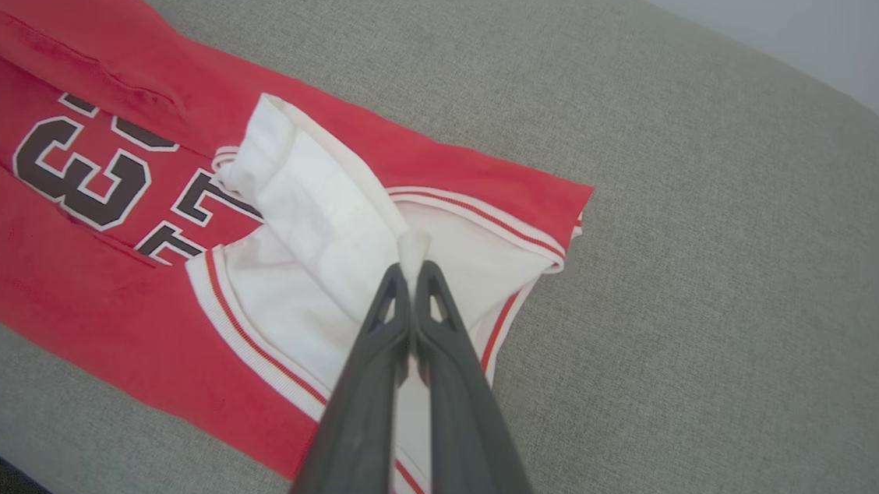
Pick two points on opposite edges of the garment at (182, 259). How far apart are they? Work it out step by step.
Actual size ≈ 18.5 cm
Edge pixels: (126, 391), (265, 69)
Size in pixels = √((265 − 126)² + (391 − 69)²) = 351 px
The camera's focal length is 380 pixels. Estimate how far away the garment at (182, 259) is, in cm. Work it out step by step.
Depth = focal length × actual size / size in pixels = 380 × 18.5 / 351 = 20.0 cm
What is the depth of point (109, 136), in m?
0.200
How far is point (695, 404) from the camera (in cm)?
18.9
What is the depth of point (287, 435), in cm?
16.6
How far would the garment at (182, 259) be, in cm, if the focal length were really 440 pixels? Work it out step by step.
Depth = focal length × actual size / size in pixels = 440 × 18.5 / 351 = 23.2 cm
